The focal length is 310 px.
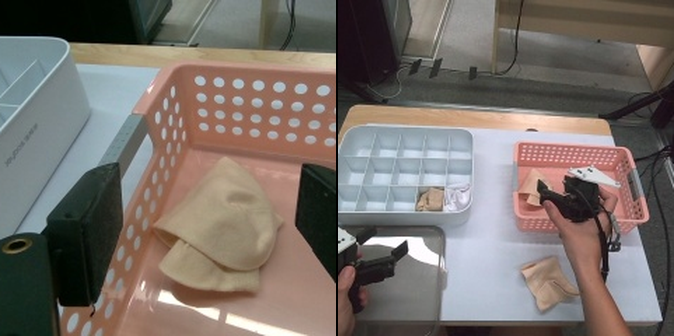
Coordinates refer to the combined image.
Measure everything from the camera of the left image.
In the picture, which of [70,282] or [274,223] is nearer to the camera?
[70,282]

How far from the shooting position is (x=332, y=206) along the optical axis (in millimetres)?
80

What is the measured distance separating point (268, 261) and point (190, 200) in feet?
0.220

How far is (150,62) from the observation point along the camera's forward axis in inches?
17.16

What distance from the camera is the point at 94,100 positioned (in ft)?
1.190

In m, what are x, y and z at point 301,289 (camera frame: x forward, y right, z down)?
(0.190, 0.086, 0.078)

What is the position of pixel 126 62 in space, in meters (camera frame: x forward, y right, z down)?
(0.445, -0.059, -0.153)

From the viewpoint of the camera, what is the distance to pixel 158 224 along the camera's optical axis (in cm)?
21.7

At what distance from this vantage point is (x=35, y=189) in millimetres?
271

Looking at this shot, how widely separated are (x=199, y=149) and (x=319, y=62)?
0.222 metres

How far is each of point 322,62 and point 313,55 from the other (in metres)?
0.021

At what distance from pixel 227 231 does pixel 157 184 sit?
0.217 feet

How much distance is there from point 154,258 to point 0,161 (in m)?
0.131

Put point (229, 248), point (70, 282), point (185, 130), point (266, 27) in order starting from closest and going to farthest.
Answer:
point (70, 282)
point (229, 248)
point (185, 130)
point (266, 27)

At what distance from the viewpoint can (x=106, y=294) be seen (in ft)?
0.590

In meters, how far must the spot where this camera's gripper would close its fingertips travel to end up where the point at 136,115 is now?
0.105

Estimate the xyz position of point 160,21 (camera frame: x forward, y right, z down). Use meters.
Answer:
(1.847, -0.044, -0.889)

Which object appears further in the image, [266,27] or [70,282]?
[266,27]

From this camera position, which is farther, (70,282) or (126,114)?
(126,114)

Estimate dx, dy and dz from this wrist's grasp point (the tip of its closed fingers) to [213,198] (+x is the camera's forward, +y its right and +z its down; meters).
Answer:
(0.091, 0.015, 0.014)

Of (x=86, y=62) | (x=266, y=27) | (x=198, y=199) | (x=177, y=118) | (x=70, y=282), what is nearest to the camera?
(x=70, y=282)

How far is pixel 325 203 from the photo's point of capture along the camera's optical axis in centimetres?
8.3

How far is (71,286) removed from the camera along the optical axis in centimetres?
7.2

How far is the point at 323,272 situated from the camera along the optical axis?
0.194 meters

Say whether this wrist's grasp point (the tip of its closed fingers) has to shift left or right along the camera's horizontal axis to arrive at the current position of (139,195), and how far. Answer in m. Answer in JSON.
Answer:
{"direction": "left", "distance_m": 0.034}

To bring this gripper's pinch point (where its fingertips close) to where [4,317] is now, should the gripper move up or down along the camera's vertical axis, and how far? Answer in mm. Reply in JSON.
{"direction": "down", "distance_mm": 18}

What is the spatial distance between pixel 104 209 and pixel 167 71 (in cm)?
16.7
